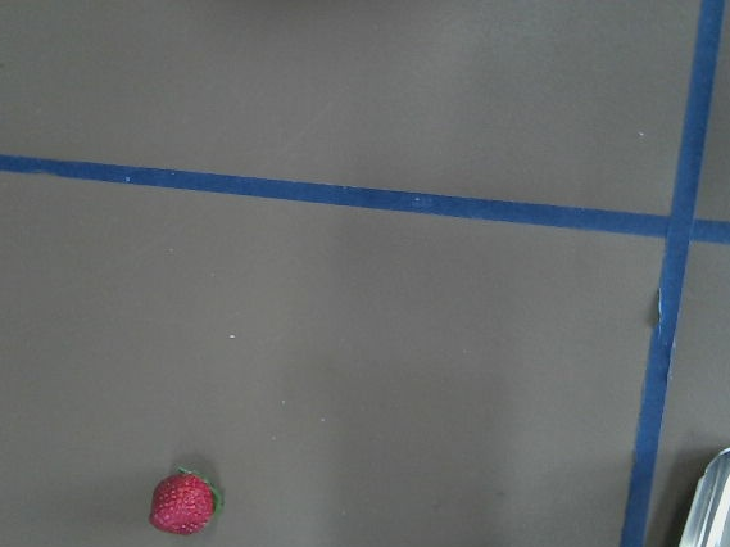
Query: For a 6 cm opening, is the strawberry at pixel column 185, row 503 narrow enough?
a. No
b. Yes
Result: b. Yes
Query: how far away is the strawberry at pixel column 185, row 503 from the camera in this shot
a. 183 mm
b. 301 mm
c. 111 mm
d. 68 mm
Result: b. 301 mm
